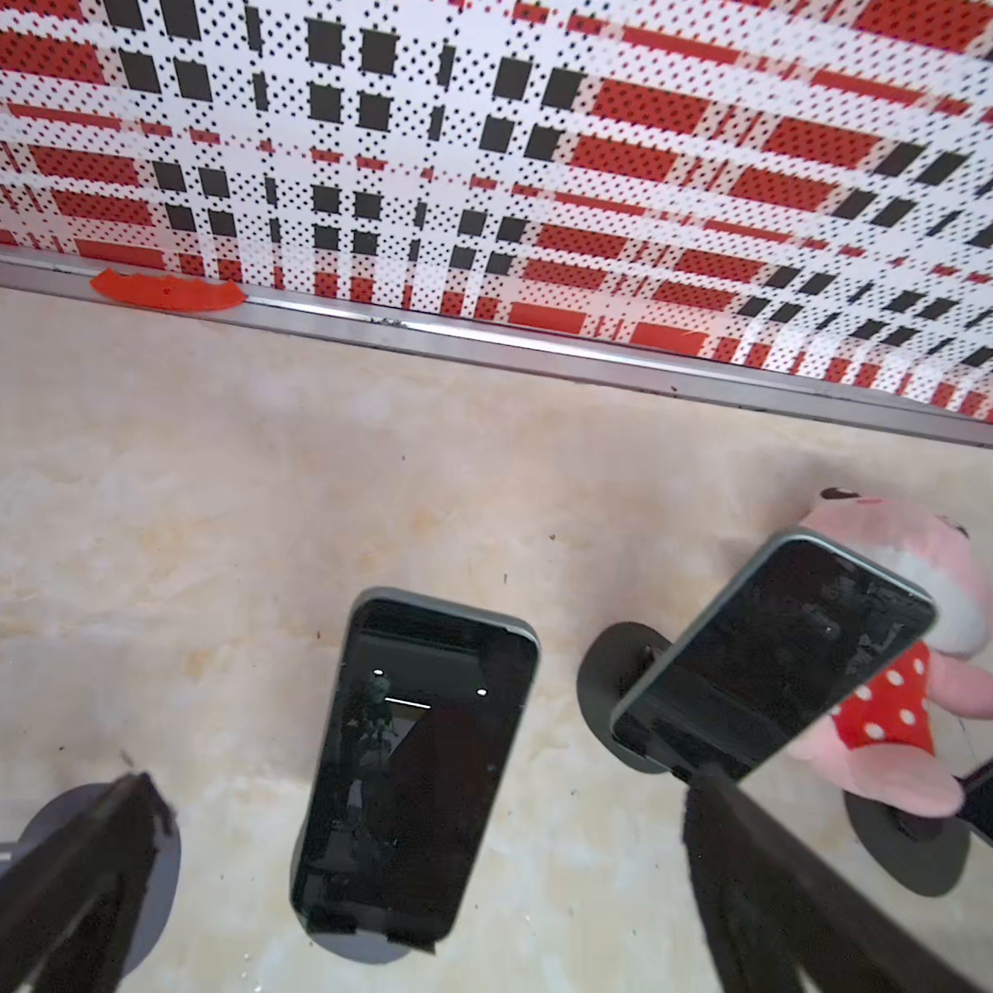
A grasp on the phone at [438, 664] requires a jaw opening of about 0.070 meters.
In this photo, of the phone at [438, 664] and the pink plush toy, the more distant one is the pink plush toy.
